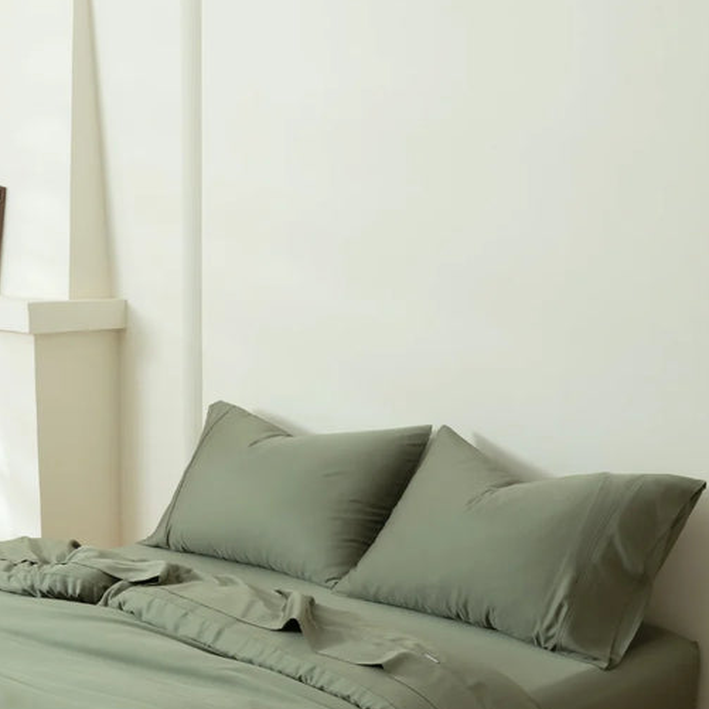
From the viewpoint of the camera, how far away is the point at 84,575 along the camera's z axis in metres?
3.10

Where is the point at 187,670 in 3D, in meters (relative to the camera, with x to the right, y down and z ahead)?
(-0.32, 0.61, 2.58)

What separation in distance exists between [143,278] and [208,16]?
2.87 feet

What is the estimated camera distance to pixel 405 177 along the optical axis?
12.1 feet

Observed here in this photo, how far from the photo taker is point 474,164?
3.52 metres

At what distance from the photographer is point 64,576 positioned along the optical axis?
3.11m

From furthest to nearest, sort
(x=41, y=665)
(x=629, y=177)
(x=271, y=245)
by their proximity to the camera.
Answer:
(x=271, y=245) → (x=629, y=177) → (x=41, y=665)

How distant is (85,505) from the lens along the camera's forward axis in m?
4.51

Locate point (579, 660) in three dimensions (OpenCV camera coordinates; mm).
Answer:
(483, 656, 2866)

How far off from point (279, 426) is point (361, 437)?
1.67 ft

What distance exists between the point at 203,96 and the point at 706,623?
7.26 feet

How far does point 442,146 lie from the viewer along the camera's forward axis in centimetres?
359

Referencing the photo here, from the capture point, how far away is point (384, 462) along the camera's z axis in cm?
350

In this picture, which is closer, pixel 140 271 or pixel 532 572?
pixel 532 572

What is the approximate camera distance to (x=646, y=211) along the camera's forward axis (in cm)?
318

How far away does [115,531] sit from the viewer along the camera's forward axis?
4.64 meters

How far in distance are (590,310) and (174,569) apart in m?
1.18

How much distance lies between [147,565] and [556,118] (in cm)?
147

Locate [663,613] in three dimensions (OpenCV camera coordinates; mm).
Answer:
(735, 617, 3191)

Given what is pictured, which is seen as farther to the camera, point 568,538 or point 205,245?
point 205,245

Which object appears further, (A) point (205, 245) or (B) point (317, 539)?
(A) point (205, 245)

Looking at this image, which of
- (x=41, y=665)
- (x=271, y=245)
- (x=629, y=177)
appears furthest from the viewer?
(x=271, y=245)

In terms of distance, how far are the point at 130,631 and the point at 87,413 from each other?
5.83 ft
